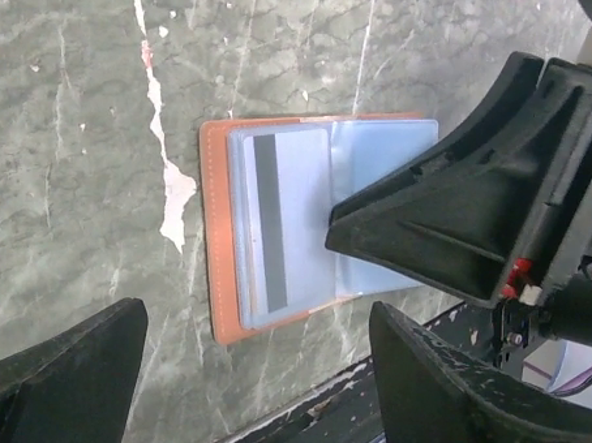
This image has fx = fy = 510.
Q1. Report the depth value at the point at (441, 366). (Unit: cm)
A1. 9.4 cm

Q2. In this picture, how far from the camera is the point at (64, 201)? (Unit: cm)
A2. 19.1 cm

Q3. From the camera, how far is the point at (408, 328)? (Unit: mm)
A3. 117 mm

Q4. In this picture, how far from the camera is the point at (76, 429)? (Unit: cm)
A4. 9.2 cm

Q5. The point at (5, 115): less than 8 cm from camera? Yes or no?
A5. no

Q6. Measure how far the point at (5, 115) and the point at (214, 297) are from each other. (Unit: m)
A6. 0.115 m

